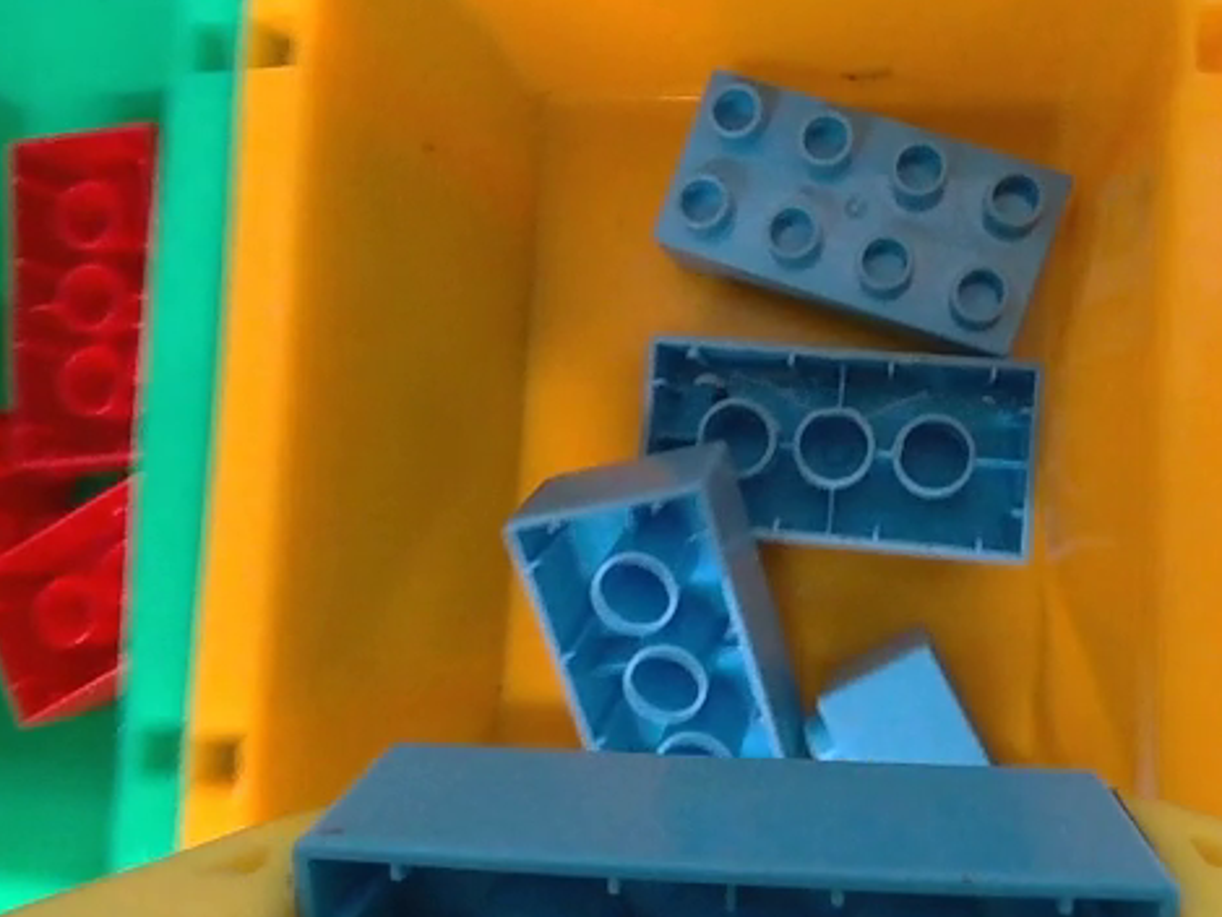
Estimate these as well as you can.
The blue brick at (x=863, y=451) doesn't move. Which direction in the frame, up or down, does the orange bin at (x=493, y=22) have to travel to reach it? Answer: Down.
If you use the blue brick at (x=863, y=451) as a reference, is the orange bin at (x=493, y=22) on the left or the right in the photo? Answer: Left.
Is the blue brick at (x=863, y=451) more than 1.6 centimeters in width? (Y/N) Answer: Y.
